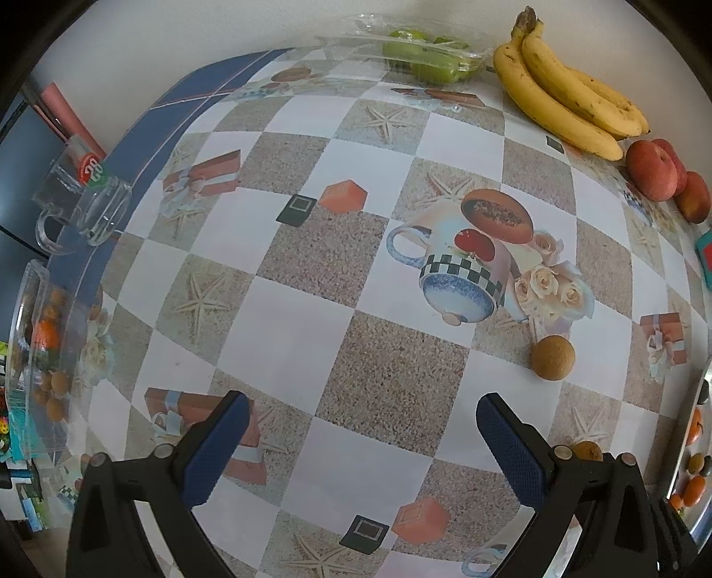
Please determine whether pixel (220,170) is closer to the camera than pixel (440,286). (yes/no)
No.
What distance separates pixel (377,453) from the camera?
Around 12.9 centimetres.
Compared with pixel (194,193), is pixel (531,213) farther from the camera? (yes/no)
No.
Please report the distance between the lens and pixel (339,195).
Around 17.1 centimetres.
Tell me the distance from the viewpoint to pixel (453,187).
Around 16.6 centimetres.
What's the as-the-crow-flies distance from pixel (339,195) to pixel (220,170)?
Around 11.6 centimetres.
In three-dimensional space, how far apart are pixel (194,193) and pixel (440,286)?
Around 21.0 centimetres.
